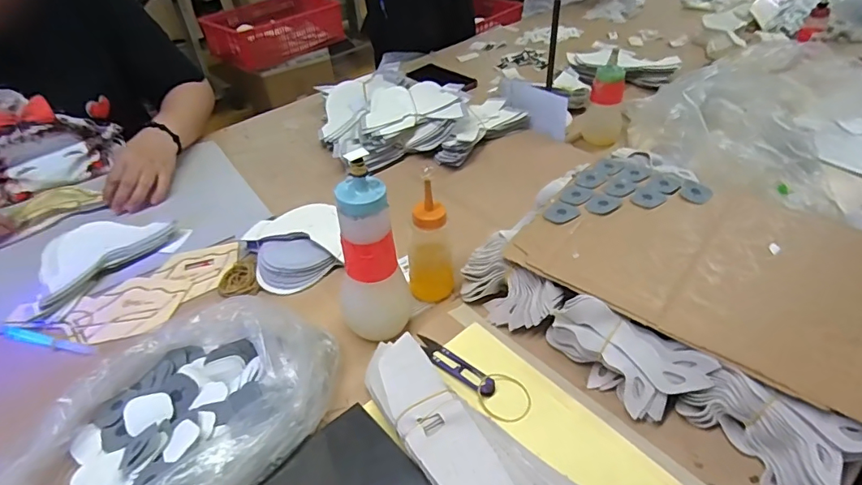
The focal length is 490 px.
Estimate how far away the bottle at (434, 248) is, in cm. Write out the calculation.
Edges: (427, 177), (431, 303)
Physical size parallel to the image plane: about 13.6 cm
Size in the image = sqrt((431 - 427)^2 + (303 - 177)^2) = 126 px
Distance from the camera = focal length * physical size / size in the image = 490 * 13.6 / 126 = 52.9 cm
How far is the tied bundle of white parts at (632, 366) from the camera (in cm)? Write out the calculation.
Edges: (555, 310), (710, 388)
Physical size parallel to the image plane: about 16.0 cm
Size in the image = sqrt((710 - 555)^2 + (388 - 310)^2) = 174 px
Distance from the camera = focal length * physical size / size in the image = 490 * 16.0 / 174 = 45.1 cm
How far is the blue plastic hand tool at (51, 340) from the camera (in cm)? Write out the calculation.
Edges: (0, 330), (93, 350)
Physical size parallel to the image plane: about 10.6 cm
Size in the image = sqrt((93 - 0)^2 + (350 - 330)^2) = 95 px
Distance from the camera = focal length * physical size / size in the image = 490 * 10.6 / 95 = 54.7 cm
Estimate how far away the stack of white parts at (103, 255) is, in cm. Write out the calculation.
Edges: (28, 318), (178, 229)
Physical size parallel to the image plane: about 22.5 cm
Size in the image = sqrt((178 - 28)^2 + (318 - 229)^2) = 174 px
Distance from the camera = focal length * physical size / size in the image = 490 * 22.5 / 174 = 63.4 cm
